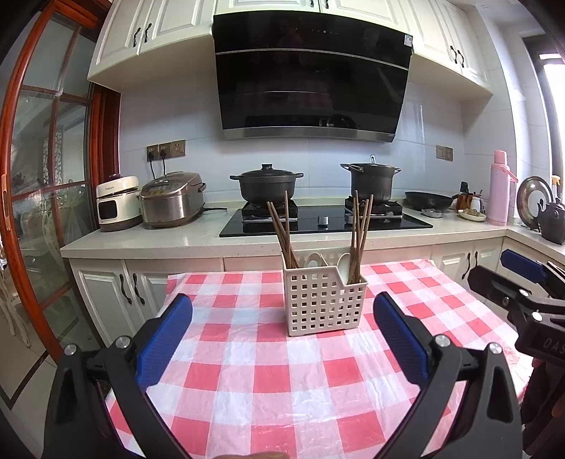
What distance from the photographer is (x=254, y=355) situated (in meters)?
0.342

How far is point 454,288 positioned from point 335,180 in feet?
2.858

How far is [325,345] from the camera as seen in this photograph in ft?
1.176

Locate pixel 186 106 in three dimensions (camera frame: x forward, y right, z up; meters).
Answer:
(1.028, -0.541, 0.696)

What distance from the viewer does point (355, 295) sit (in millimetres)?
367

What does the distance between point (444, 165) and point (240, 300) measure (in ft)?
5.040

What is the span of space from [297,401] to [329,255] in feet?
0.903

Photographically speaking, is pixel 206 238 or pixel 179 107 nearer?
pixel 206 238

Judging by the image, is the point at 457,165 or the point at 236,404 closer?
the point at 236,404

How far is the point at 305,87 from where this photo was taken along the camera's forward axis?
852mm

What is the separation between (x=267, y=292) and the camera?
550 mm

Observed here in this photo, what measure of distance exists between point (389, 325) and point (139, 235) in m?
0.898

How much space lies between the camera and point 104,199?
762mm

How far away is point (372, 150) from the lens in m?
1.159

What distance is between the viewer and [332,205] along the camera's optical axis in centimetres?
113.8

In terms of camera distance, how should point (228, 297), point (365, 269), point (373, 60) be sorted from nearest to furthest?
point (228, 297), point (365, 269), point (373, 60)

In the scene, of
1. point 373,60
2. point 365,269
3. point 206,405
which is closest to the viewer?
point 206,405

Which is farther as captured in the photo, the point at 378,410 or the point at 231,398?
the point at 231,398

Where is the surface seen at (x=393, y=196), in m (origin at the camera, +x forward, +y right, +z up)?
(1.240, 0.689, 0.204)

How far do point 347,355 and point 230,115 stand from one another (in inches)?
40.65

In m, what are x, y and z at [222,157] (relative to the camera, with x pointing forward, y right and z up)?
(1.128, -0.324, 0.389)

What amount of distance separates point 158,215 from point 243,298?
21.27 inches

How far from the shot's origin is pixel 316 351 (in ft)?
1.133
